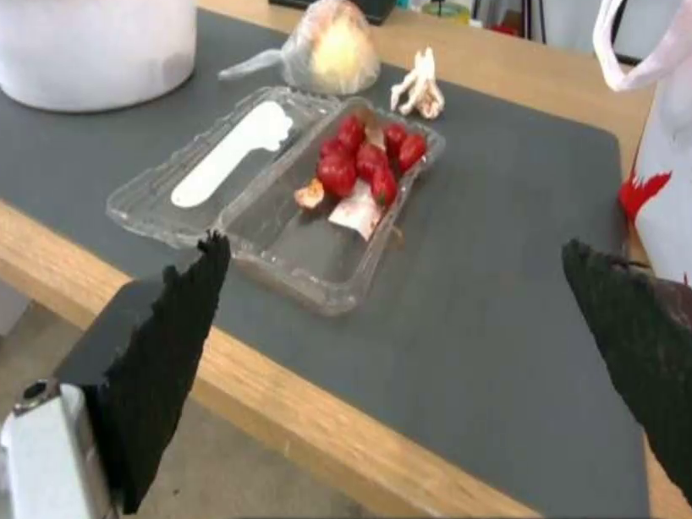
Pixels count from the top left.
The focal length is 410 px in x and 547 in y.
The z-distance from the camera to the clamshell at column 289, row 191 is fourteen inches.
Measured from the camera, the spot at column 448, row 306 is eleven inches away.
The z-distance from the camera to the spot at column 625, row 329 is four inches.
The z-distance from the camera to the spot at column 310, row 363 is ten inches.
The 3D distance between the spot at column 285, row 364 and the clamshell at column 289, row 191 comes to five inches.
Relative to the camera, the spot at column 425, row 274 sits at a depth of twelve inches.
